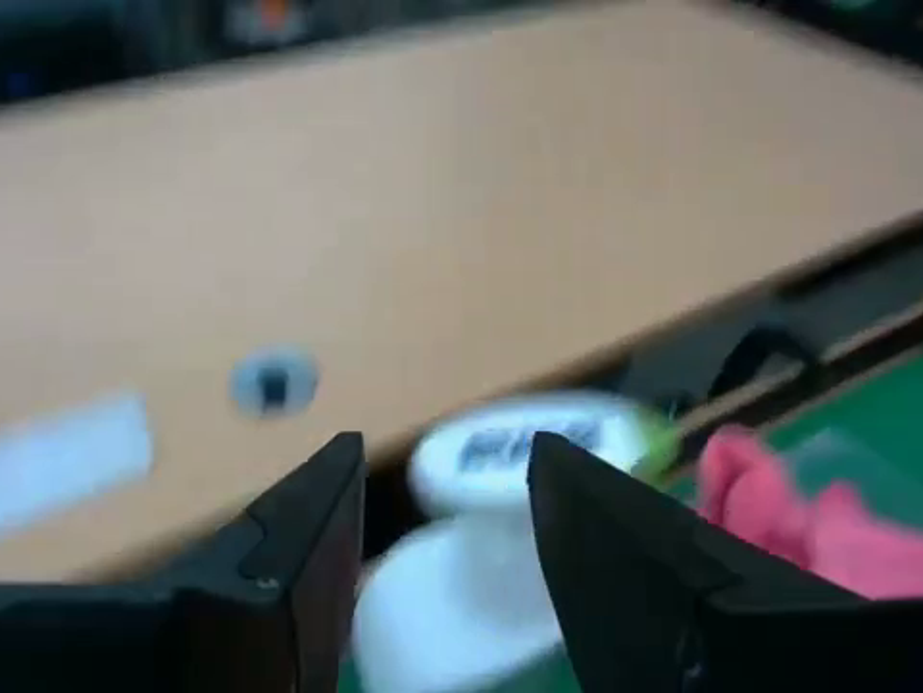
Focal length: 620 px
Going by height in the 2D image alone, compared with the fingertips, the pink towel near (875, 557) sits lower.
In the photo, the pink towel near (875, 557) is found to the right of the gripper.
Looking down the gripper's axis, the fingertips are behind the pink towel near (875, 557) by 19 cm.
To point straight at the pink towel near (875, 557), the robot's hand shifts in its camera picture down.
